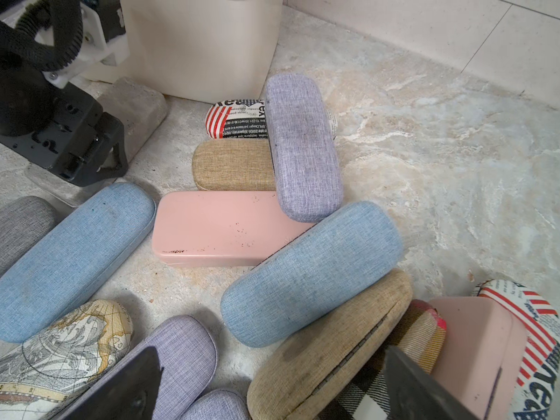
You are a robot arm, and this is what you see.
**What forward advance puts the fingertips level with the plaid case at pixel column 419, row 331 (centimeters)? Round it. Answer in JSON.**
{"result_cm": 6}

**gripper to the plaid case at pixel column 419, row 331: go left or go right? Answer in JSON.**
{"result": "right"}

